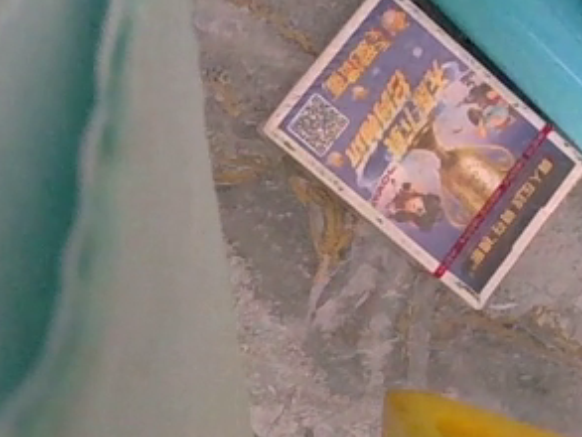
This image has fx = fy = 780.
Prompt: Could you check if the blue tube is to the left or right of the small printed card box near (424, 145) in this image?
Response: Right.

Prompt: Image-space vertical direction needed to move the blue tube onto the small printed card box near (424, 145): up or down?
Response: Down.

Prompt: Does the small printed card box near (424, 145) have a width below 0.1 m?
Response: Yes.

